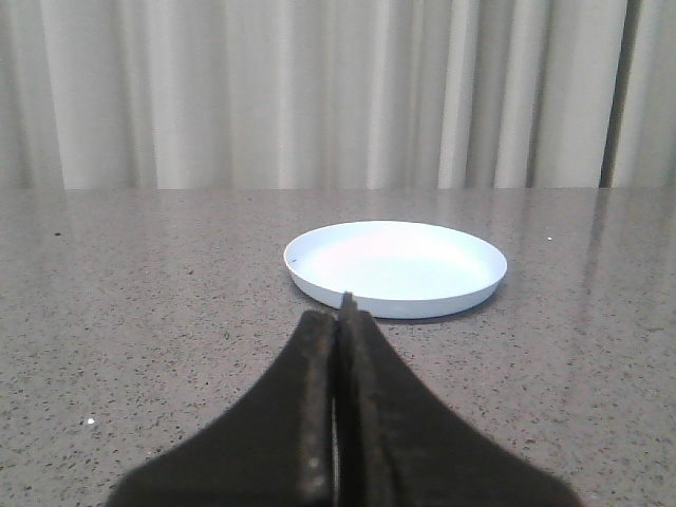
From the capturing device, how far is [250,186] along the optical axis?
2.518 ft

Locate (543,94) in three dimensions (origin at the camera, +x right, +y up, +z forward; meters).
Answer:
(0.301, 0.200, 0.769)

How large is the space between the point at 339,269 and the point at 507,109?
0.439m

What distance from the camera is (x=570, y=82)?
0.755m

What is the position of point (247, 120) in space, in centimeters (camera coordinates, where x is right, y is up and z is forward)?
(-13.0, 15.6, 74.0)

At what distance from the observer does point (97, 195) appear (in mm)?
704

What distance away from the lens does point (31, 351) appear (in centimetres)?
32.4

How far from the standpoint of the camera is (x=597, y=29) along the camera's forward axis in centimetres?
72.5

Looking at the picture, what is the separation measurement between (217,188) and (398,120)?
28.1 centimetres

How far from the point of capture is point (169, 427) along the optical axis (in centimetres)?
25.7

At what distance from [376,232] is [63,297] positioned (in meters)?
0.280

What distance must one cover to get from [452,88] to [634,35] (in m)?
0.264

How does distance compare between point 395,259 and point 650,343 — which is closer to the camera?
point 650,343

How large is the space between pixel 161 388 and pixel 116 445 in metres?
0.045

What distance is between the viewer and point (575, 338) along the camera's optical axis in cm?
34.6

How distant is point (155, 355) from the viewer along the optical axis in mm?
320

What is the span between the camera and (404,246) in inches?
20.00

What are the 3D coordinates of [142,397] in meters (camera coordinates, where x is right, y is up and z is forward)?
(-0.106, -0.090, 0.280)

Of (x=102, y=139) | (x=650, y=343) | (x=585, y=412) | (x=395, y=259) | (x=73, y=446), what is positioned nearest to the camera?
(x=73, y=446)

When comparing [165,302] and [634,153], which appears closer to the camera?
[165,302]

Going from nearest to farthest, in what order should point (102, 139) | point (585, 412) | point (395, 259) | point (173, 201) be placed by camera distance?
point (585, 412) → point (395, 259) → point (173, 201) → point (102, 139)

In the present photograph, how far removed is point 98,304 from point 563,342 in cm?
32.9

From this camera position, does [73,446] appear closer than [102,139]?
Yes
